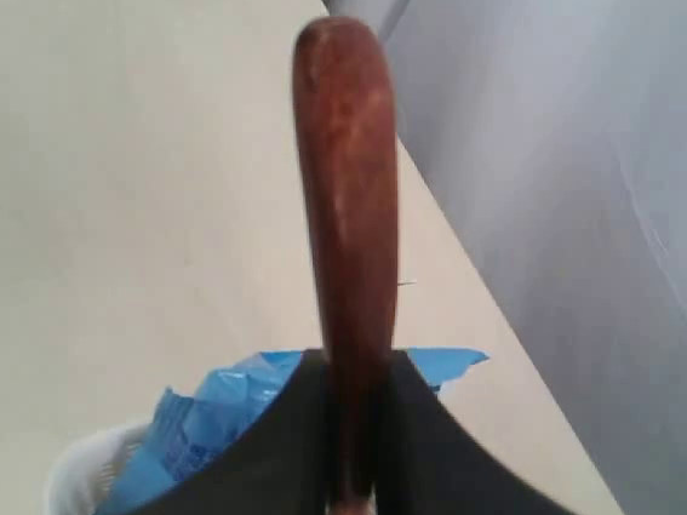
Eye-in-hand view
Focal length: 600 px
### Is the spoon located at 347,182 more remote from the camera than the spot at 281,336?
no

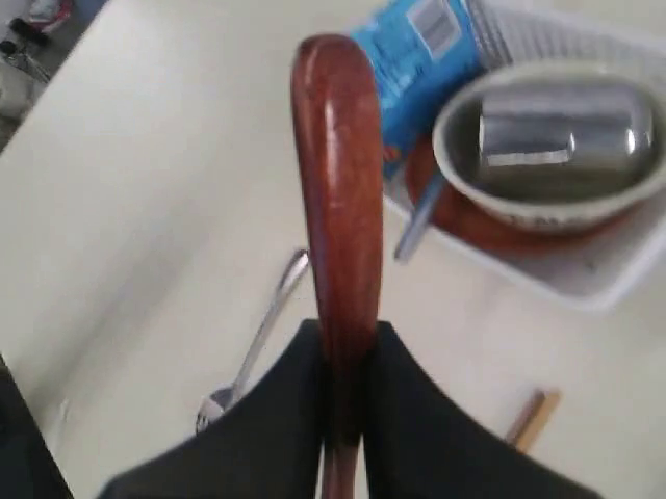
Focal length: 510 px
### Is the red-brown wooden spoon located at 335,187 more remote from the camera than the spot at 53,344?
no

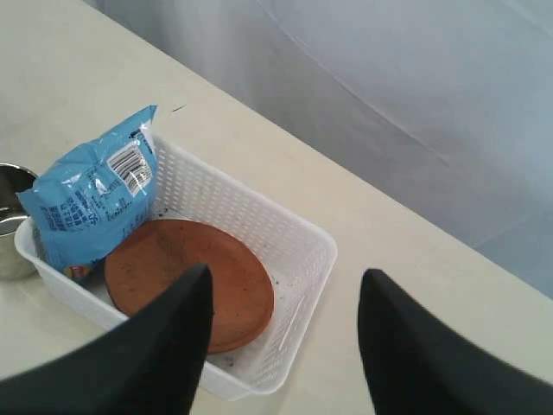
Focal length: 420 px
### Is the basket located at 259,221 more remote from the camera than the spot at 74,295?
yes

